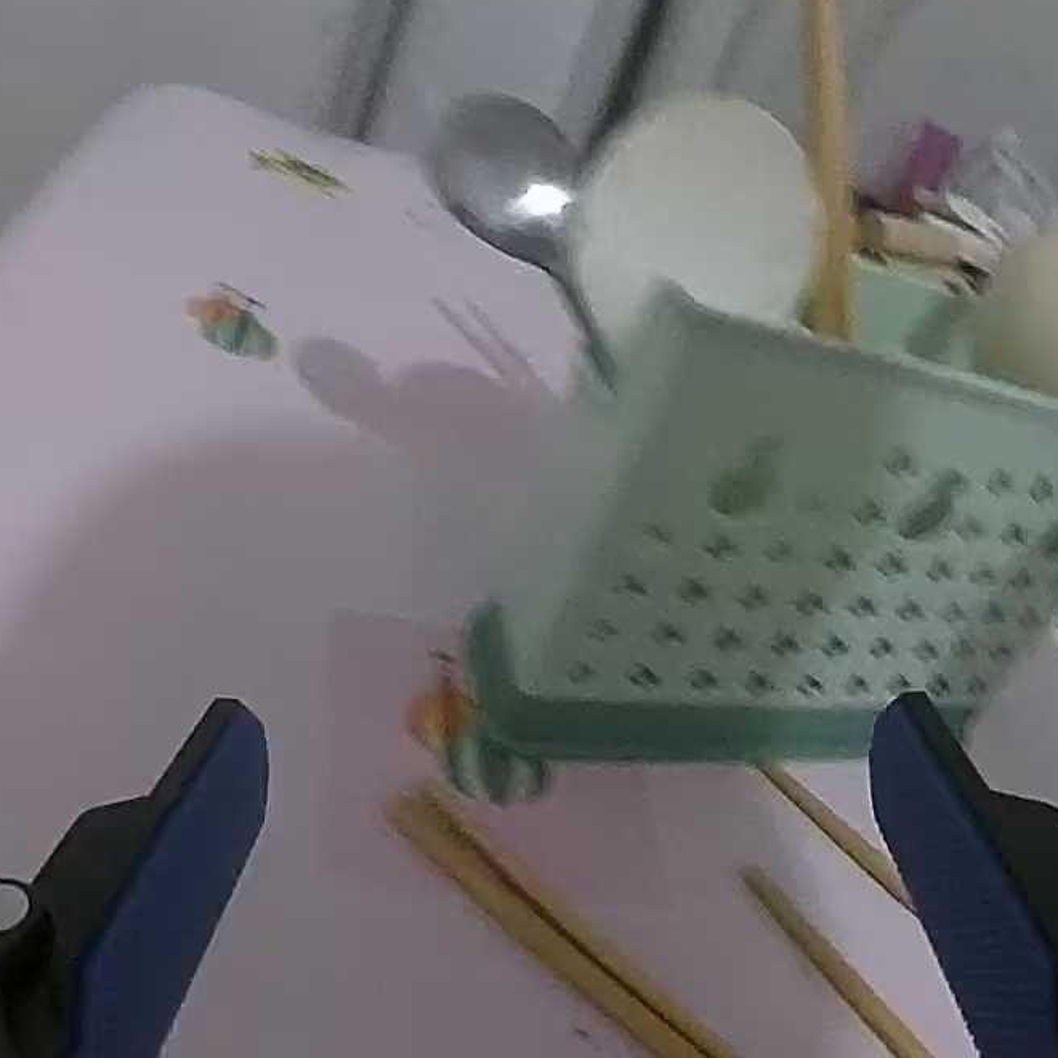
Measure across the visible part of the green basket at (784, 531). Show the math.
Physical size ~ 16.5 cm
Edges: (658, 760), (959, 298)
Size in pixels = sqrt((959 - 658)**2 + (760 - 298)**2) = 551 px
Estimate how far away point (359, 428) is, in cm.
36.3
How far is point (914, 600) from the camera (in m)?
0.265
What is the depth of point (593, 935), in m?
0.219
